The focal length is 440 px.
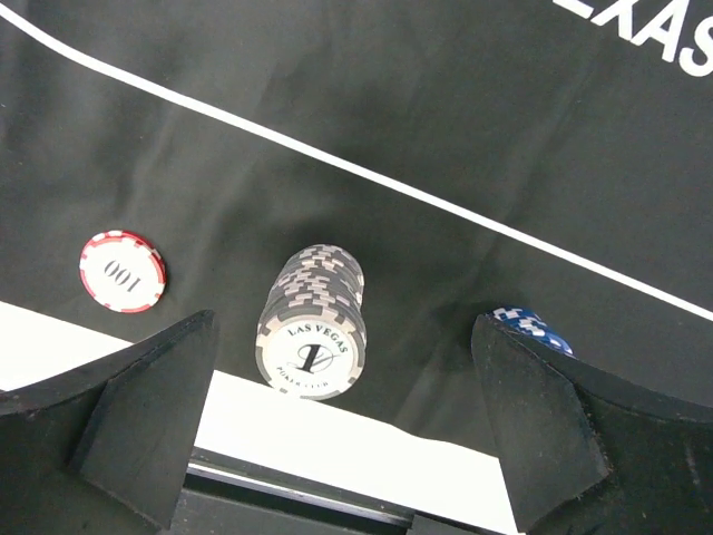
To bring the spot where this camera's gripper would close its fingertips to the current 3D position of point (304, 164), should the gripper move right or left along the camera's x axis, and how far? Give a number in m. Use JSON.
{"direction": "left", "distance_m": 0.020}

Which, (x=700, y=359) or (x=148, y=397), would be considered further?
(x=700, y=359)

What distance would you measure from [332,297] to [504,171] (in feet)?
0.34

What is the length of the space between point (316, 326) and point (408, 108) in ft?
0.34

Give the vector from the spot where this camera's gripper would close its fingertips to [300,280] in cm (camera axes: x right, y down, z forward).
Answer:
(-1.8, -1.3, 2.3)

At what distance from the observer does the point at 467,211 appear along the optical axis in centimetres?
20.9

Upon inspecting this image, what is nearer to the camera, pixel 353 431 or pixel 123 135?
pixel 123 135

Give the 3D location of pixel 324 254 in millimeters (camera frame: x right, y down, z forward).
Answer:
(-13, -5, 196)

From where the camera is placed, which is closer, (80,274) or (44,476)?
(44,476)

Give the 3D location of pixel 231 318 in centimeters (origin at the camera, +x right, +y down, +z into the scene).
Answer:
(-6.4, 2.7, 22.8)

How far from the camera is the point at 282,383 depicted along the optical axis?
0.530 feet

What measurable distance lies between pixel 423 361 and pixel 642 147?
0.485 ft

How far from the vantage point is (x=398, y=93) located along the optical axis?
189 mm

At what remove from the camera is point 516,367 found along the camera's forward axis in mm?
110

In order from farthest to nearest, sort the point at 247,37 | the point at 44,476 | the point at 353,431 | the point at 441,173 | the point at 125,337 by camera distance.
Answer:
the point at 353,431 → the point at 125,337 → the point at 441,173 → the point at 247,37 → the point at 44,476

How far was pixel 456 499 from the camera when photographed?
0.28 m

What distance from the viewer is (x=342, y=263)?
0.20m

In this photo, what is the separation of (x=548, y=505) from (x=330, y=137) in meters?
0.16

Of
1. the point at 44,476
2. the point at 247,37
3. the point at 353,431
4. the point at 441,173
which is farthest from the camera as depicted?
the point at 353,431

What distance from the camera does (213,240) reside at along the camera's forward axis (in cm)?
21.2

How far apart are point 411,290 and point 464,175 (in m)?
0.06

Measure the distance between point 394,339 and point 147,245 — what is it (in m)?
0.13

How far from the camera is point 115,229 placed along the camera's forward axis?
20.9 centimetres

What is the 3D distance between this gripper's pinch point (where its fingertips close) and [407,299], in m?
0.08

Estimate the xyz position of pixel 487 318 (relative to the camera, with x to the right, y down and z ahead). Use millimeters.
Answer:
(41, 16, 137)

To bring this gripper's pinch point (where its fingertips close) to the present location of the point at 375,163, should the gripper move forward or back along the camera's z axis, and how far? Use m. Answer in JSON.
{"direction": "forward", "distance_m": 0.050}

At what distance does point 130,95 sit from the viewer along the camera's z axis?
187 millimetres
